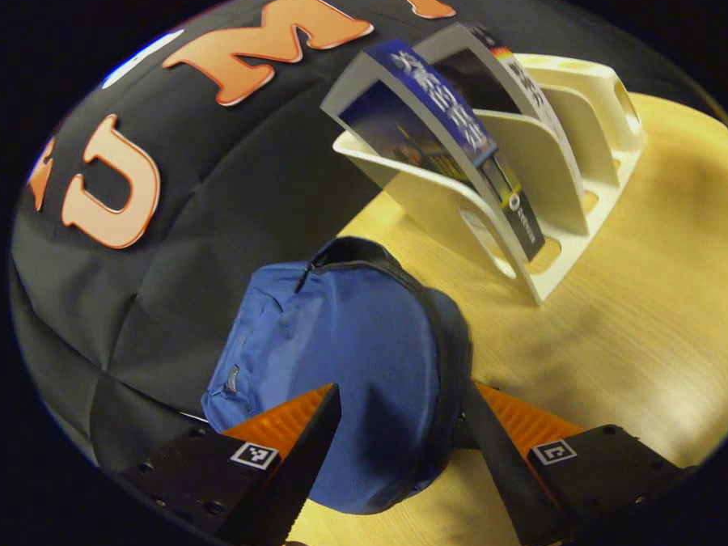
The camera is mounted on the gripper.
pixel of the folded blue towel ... not in the image
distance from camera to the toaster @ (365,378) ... no toaster in this image
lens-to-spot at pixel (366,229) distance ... 531mm
